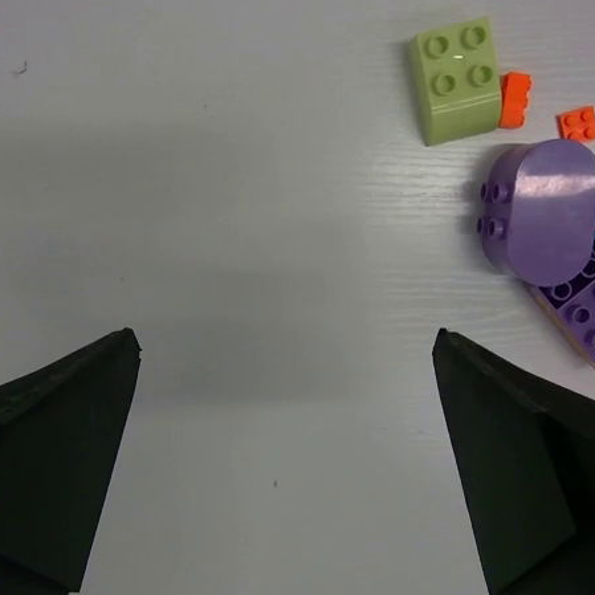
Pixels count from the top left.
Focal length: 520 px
Prompt: Suppose the picture is mirrored left-to-right. Is the lime green lego located at (453, 57) then to the right or left of the purple brick located at (591, 309)?
Response: Right.

Prompt: If the image were flipped left-to-right, on which side of the lime green lego located at (453, 57) would the purple brick located at (591, 309) be, right or left?
Response: Left.

Prompt: Which of the lime green lego located at (453, 57) or the purple brick located at (591, 309) sits with a smaller gap to the image's upper border?
Response: The lime green lego.

